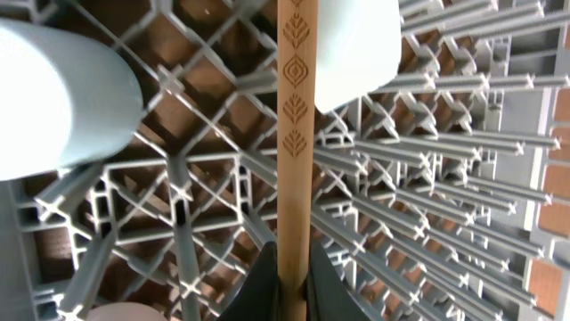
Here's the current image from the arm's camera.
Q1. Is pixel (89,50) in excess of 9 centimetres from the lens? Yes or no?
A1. yes

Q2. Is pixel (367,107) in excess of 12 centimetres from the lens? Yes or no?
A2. yes

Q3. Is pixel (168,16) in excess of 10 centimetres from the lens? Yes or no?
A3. yes

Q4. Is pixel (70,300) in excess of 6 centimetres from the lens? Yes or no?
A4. yes

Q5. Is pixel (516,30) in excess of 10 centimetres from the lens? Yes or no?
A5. yes

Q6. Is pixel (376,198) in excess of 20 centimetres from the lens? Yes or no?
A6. yes

